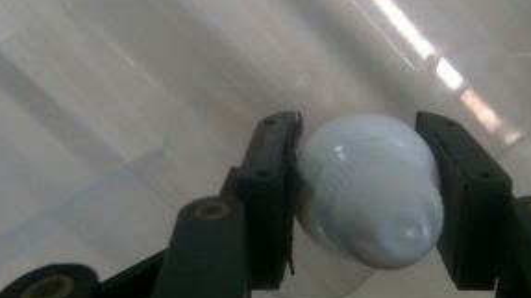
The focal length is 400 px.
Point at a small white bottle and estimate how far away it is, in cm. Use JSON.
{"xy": [370, 208], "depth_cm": 6.8}
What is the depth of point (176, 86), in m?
0.147
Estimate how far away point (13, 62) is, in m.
0.145
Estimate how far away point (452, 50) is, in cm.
14.5
